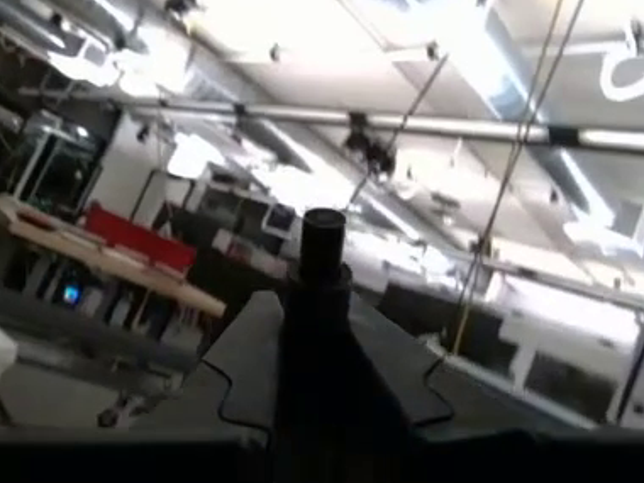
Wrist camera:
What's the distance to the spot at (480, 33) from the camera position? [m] ~2.662 meters
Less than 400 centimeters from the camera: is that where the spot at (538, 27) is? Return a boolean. true
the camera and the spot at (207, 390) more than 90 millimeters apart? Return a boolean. false
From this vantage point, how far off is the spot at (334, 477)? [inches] ~3.9 inches
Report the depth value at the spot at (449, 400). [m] ~0.069 meters
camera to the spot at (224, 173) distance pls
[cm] ~463.4 centimeters
